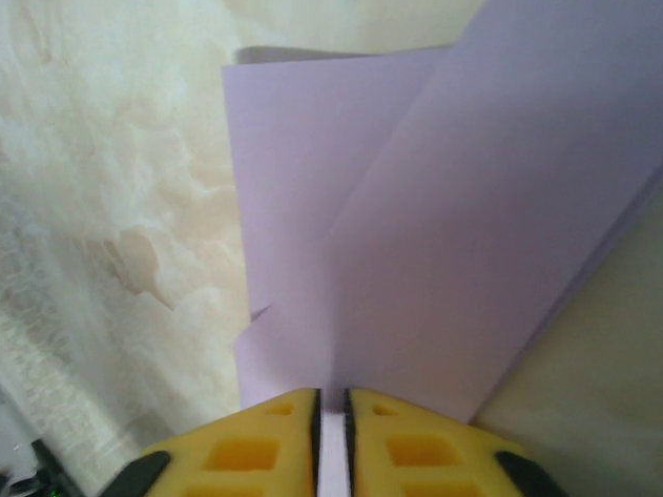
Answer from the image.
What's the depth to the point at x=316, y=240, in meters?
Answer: 0.083m.
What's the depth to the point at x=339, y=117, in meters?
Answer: 0.070m.
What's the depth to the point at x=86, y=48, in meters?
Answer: 0.123m.
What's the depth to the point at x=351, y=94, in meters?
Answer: 0.068m.
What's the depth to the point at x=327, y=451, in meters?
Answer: 0.102m.
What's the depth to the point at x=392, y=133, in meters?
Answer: 0.065m.
